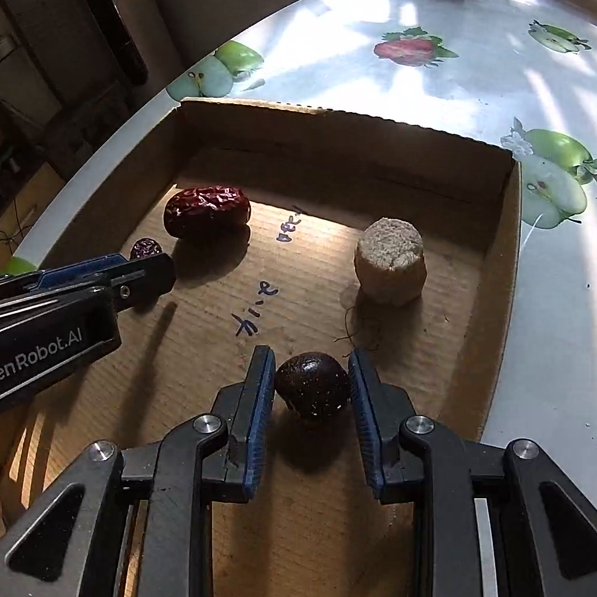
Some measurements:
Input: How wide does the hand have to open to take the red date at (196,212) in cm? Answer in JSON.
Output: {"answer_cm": 2.4}
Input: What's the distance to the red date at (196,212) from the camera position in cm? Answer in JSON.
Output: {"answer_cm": 16.0}
